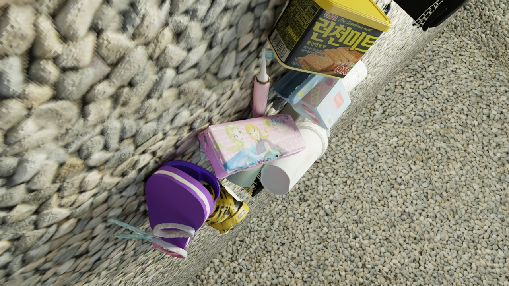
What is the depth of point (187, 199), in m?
0.573
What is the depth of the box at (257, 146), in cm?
64.8
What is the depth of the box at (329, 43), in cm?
63.6
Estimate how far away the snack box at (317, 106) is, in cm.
71.1
